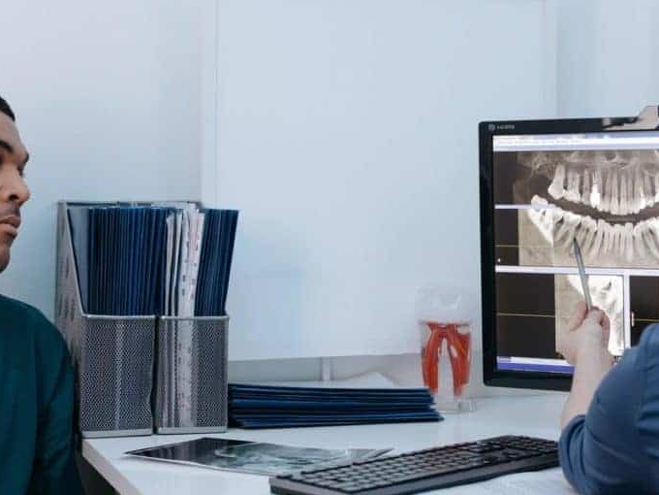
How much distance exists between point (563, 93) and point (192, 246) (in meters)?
0.93

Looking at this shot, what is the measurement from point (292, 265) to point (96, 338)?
430mm

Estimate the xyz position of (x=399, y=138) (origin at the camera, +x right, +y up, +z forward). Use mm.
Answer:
(127, 196, 2031)

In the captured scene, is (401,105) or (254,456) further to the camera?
(401,105)

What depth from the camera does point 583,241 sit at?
1.72 m

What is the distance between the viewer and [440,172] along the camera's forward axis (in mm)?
2055

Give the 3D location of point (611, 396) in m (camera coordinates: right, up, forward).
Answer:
(0.28, -0.15, 1.10)

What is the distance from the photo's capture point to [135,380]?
1.68 meters

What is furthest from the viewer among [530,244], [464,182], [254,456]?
[464,182]

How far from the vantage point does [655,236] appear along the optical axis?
66.9 inches

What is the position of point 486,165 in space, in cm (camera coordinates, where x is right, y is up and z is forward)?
(25, 13, 177)

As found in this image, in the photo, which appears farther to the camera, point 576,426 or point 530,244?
point 530,244

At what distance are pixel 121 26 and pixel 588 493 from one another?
4.07 feet

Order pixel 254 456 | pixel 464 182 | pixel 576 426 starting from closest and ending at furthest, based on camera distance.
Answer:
1. pixel 576 426
2. pixel 254 456
3. pixel 464 182

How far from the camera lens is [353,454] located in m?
1.50

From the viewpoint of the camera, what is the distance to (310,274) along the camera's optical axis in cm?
199

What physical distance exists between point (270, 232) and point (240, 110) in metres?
0.22

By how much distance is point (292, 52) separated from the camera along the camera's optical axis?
196 cm

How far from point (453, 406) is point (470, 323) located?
15 centimetres

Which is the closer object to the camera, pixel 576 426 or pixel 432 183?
pixel 576 426

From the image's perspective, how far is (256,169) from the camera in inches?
76.4

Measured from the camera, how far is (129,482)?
139 cm

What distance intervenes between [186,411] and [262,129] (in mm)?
519
